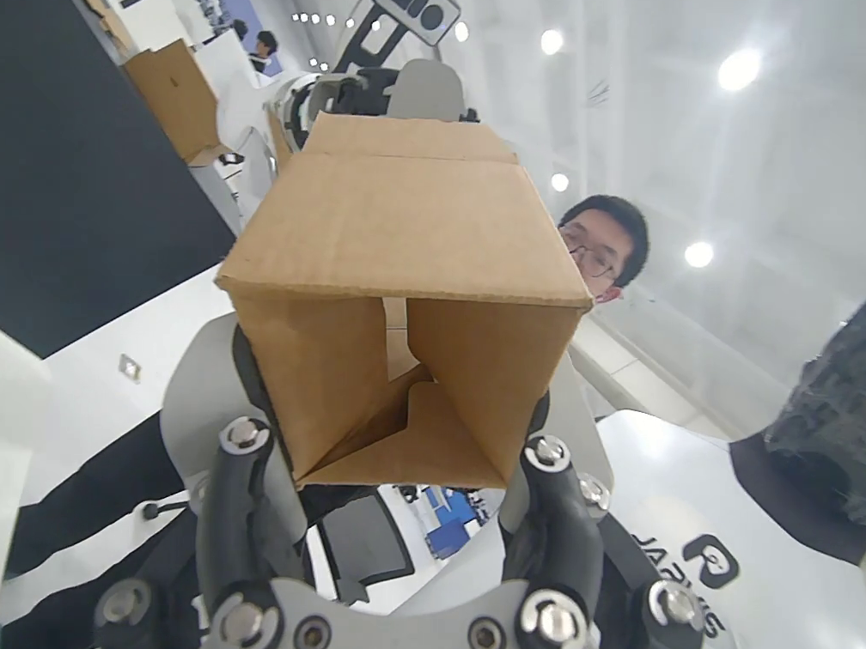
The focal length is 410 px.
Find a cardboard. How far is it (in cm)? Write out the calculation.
Pixel: (167, 75)
Opposite edges: (158, 119), (210, 86)
Apparent span = √((210 - 158)² + (119 - 86)²) = 62 px
Real span ≈ 12.8 cm
Distance = focal length · real span / apparent span = 410 · 12.8 / 62 = 84.6 cm
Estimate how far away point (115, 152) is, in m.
0.801
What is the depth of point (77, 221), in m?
0.844
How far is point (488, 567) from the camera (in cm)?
34.1
